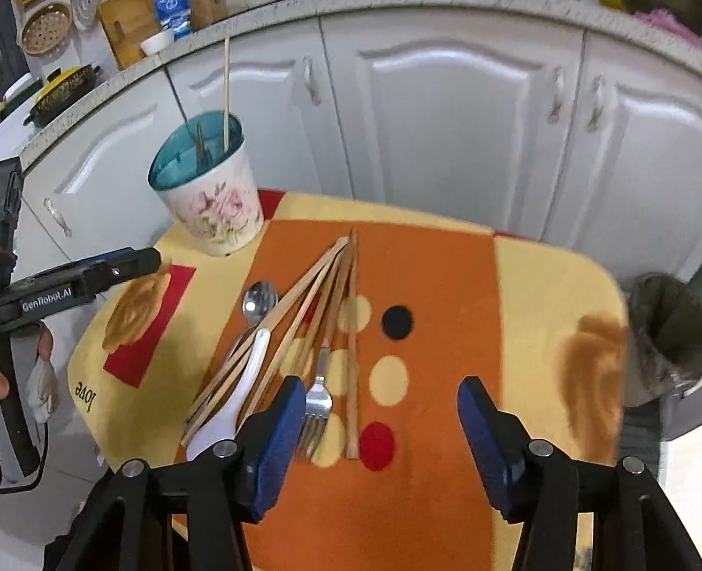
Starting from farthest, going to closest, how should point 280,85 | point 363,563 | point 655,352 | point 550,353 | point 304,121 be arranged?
1. point 304,121
2. point 280,85
3. point 655,352
4. point 550,353
5. point 363,563

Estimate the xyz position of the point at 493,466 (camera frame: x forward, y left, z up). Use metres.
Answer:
(0.070, -0.036, -0.047)

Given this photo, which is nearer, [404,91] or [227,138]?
[227,138]

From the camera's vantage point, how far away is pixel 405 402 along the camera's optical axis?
230 mm

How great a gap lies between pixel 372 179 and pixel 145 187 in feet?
1.86

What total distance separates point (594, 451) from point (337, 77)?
0.67m

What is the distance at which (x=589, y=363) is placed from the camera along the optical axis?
0.21 metres

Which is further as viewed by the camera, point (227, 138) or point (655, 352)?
point (655, 352)

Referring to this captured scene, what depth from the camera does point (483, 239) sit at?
0.32 m

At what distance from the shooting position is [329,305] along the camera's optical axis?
0.30 meters

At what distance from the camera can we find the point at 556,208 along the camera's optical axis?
22.19 inches

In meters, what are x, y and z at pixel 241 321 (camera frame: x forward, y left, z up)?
(0.310, 0.108, -0.034)

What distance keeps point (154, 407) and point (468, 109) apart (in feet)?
2.05

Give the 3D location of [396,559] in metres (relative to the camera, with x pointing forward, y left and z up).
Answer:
(0.159, -0.026, -0.178)

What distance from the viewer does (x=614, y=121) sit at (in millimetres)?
371

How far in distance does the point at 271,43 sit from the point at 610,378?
73.1 centimetres

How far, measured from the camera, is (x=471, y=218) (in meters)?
0.69

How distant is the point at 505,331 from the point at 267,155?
708 millimetres

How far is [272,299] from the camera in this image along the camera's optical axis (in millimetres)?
301

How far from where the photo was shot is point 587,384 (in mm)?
203

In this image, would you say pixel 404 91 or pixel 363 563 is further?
pixel 404 91

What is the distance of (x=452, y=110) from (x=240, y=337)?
19.82 inches

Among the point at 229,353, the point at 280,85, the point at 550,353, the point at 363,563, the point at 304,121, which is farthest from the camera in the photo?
the point at 304,121
